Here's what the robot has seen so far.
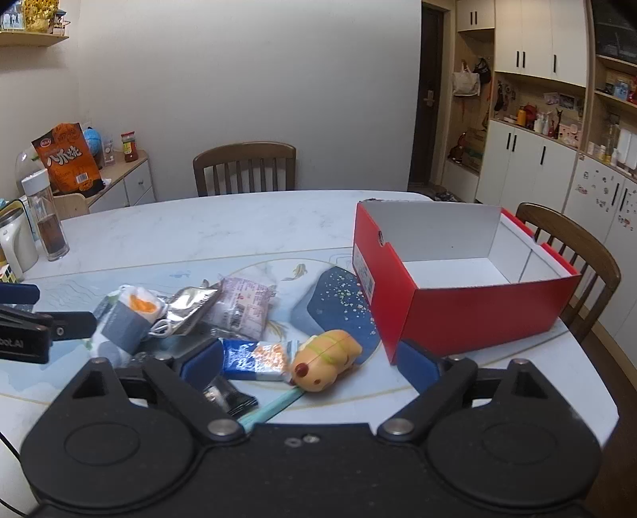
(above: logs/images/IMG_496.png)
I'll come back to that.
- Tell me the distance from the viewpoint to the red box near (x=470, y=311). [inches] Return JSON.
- {"value_in": 10.8}
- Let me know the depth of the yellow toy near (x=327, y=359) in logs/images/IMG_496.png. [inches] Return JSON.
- {"value_in": 10.5}
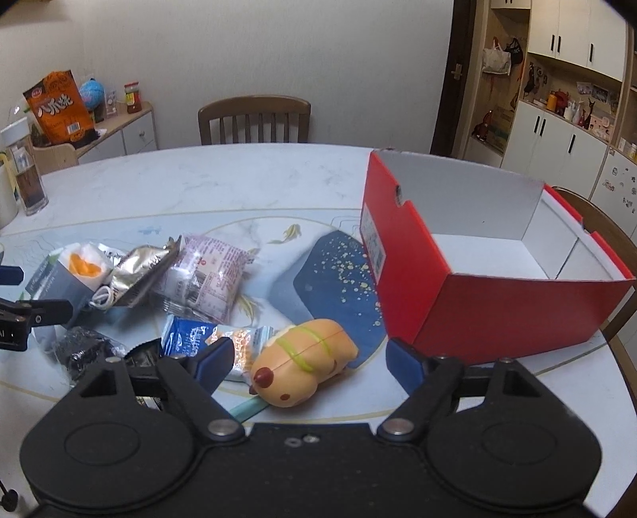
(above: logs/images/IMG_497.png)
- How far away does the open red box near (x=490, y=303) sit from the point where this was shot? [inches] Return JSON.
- {"value_in": 6.6}
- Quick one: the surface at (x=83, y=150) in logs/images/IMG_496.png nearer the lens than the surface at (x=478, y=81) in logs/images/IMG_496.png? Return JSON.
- {"value": true}
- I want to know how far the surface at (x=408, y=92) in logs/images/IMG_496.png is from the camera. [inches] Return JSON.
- {"value_in": 46.6}
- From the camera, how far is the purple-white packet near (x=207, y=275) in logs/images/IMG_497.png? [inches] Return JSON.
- {"value_in": 9.6}
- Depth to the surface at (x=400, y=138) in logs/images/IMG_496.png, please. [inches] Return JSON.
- {"value_in": 52.0}
